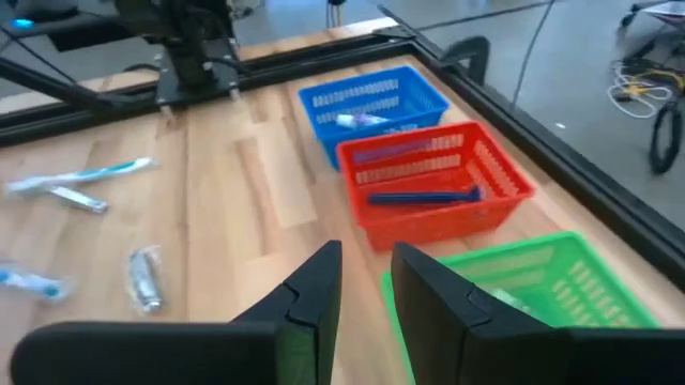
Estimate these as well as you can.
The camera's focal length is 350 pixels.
I'd like the distance from the camera to the blue basket located at (x=368, y=102). Approximately 18.5 inches.
does the green basket located at (x=535, y=283) sit further than 7 inches away from the lens
(yes/no) Yes.
Pick the nearer of the spot at pixel (x=303, y=87) and the red basket located at (x=444, y=175). The red basket located at (x=444, y=175).
